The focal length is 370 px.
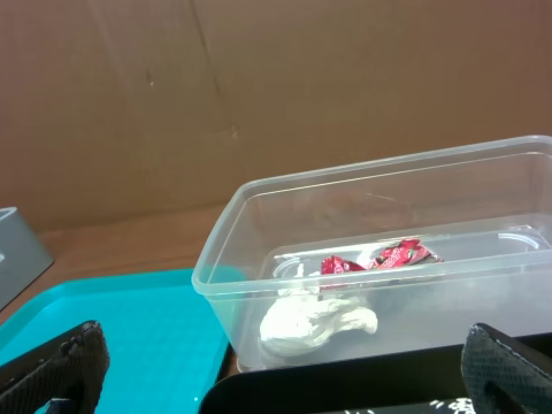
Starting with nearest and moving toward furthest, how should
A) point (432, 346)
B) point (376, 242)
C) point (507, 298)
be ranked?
point (507, 298)
point (432, 346)
point (376, 242)

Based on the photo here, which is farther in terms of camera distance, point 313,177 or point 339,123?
point 339,123

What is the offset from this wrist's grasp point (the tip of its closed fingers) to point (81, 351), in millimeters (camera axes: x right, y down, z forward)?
(-46, -2, -10)

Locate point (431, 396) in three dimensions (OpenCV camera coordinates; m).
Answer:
(0.109, 0.132, 0.257)

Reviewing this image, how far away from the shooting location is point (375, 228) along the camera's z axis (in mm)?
431

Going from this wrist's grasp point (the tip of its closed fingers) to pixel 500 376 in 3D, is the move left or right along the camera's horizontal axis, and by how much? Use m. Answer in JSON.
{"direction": "right", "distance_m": 0.046}

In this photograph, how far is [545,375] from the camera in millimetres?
65

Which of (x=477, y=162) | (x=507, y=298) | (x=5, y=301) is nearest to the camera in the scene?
(x=507, y=298)

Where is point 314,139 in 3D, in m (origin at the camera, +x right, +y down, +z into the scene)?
(0.062, -0.108, 0.597)

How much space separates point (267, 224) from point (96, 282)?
0.246 metres

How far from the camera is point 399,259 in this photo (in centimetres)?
37.2

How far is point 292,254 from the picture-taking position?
44.9 centimetres

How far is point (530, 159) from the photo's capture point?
1.173 feet

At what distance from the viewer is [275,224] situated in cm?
43.7

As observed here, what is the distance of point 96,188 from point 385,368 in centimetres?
61.1

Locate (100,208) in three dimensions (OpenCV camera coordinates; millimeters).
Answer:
(-330, 3, 709)

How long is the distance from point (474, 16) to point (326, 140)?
262 mm

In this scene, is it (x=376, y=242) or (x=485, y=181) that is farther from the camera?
(x=376, y=242)

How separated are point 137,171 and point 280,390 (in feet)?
1.651

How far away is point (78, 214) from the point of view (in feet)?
2.365

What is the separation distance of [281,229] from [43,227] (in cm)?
56.2

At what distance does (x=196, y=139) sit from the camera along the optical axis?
62.0 cm

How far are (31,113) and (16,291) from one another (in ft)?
0.975

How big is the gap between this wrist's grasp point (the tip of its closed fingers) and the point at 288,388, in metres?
0.196

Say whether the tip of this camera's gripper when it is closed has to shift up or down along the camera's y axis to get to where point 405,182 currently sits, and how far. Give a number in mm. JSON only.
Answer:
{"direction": "up", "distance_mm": 61}

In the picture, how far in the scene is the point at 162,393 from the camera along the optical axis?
0.320 meters
